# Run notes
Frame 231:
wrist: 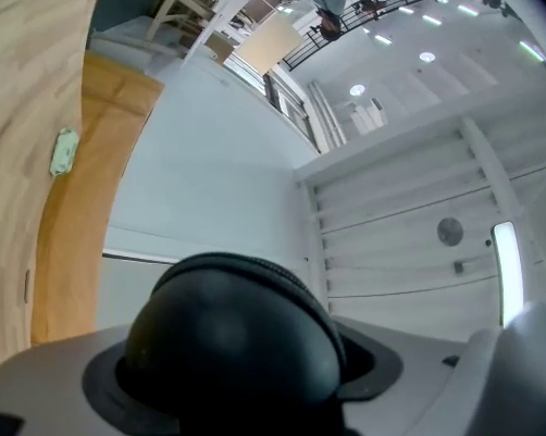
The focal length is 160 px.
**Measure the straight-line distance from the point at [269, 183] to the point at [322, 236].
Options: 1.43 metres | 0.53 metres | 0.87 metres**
0.87 metres

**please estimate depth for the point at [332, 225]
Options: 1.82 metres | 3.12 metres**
1.82 metres

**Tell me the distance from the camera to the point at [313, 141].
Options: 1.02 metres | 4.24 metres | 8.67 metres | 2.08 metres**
4.24 metres

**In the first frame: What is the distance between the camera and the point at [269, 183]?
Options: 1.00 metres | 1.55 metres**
1.55 metres

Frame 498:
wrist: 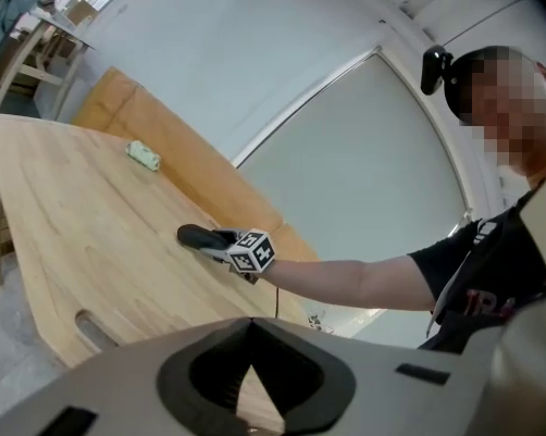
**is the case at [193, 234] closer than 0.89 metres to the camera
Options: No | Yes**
Yes

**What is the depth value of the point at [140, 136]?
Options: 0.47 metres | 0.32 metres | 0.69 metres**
0.69 metres

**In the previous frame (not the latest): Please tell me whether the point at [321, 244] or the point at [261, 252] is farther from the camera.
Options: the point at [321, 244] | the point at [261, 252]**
the point at [321, 244]

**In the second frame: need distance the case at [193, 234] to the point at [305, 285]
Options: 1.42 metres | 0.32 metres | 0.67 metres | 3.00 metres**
0.32 metres

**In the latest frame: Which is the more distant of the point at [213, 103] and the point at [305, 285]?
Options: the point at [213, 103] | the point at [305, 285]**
the point at [213, 103]

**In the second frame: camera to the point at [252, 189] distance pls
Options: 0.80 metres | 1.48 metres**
0.80 metres

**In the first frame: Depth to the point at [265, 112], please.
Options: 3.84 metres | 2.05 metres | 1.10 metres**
2.05 metres

